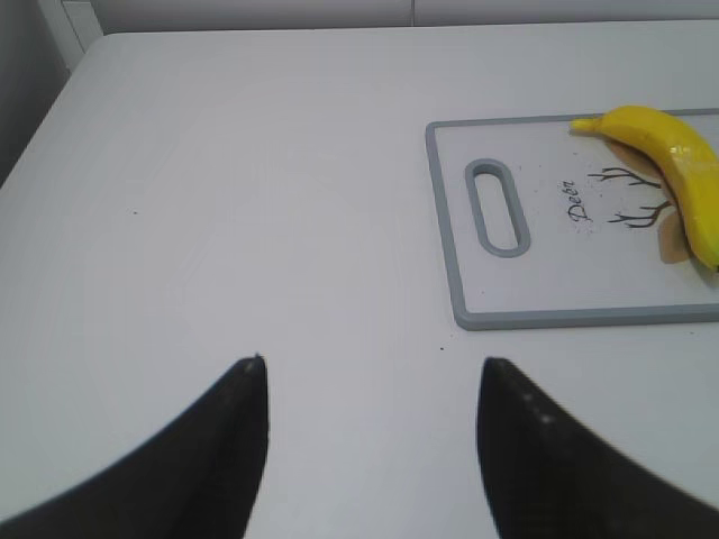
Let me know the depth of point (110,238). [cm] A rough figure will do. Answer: 45cm
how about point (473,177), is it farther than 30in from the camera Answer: no
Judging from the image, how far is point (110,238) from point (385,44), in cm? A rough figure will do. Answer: 38cm
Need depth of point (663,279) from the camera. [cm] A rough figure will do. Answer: 40cm
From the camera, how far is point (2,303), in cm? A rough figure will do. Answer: 41cm
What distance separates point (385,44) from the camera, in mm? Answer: 644mm
